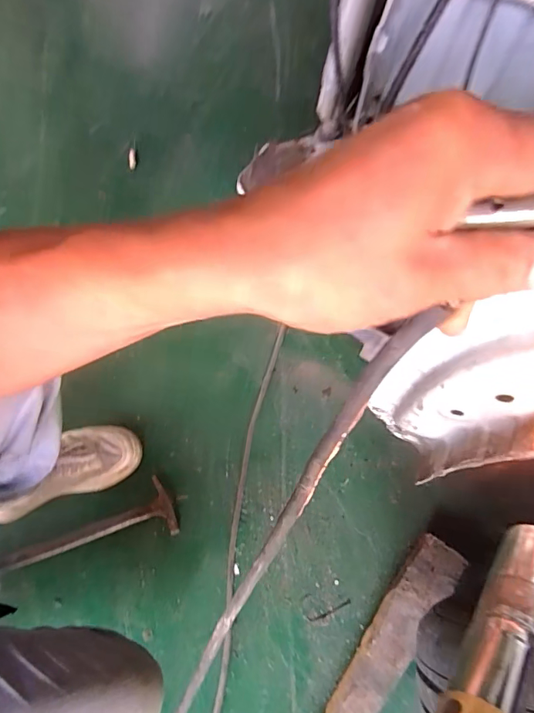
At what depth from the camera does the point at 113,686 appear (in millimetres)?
406

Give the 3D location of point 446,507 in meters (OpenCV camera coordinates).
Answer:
(0.288, 0.252, 0.766)

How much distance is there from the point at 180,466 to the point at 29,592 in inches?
12.38

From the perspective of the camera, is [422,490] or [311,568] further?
[422,490]

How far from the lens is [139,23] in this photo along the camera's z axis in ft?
4.24

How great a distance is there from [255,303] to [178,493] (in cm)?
63.0

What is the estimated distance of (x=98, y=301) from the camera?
201 millimetres

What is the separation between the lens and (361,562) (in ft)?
2.38

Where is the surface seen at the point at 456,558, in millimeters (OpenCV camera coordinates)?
(288, 314, 709)

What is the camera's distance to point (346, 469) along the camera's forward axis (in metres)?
0.80

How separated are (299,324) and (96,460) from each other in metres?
0.59

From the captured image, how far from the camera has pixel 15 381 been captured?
0.24m

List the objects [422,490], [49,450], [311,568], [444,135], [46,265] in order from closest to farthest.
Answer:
[444,135], [46,265], [49,450], [311,568], [422,490]

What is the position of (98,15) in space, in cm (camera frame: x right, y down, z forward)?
(-42.2, -79.4, 127.8)

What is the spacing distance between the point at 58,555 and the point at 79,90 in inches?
42.73

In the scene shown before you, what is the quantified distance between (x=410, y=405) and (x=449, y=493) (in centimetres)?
54.3

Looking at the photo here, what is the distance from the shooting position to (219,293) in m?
0.19

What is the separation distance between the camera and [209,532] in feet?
2.34

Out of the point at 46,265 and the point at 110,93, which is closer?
the point at 46,265

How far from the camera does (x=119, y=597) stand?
25.46 inches

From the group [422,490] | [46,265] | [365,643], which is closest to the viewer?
[46,265]

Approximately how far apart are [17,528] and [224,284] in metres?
0.70
